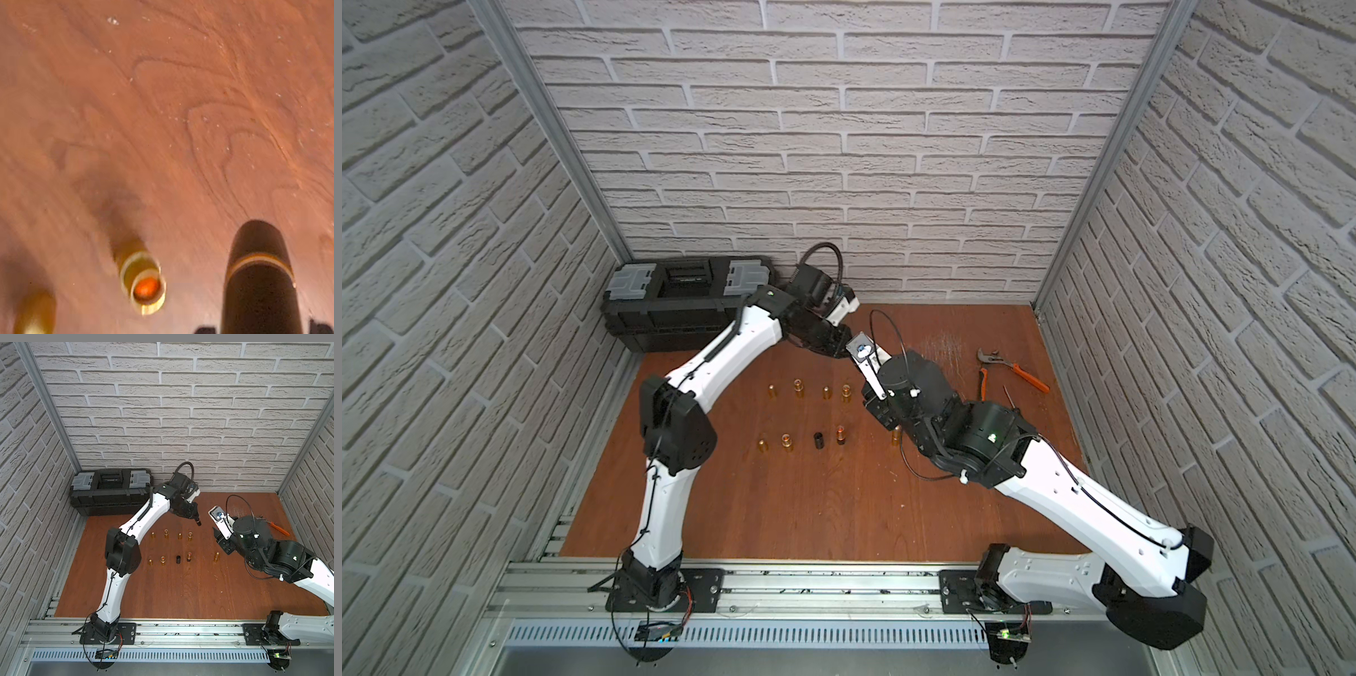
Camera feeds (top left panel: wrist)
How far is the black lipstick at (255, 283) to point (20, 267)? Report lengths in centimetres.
~18.3 centimetres
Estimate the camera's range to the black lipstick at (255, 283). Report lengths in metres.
0.105 metres or so.
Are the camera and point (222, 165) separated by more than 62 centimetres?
Nope.
